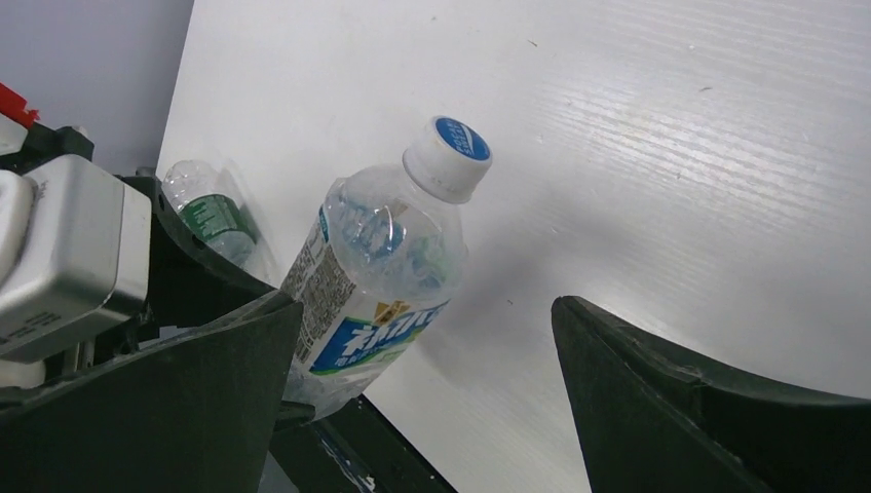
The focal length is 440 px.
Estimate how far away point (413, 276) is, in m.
0.185
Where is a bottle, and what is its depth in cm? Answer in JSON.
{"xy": [376, 271], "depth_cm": 18.1}
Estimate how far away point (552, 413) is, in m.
0.277
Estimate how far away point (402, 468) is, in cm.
35.2
